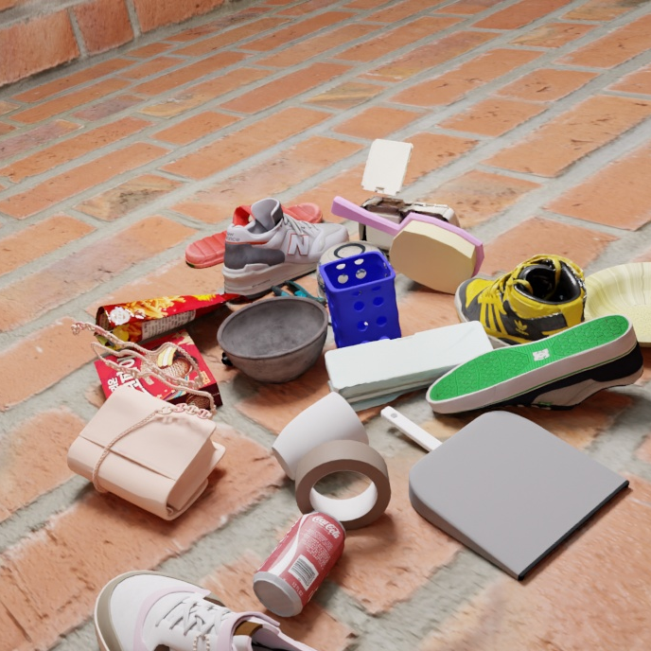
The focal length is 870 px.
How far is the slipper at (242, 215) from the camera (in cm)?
147.1
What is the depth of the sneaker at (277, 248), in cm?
133.4
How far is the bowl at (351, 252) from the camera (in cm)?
127.0
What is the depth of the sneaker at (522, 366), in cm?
96.5
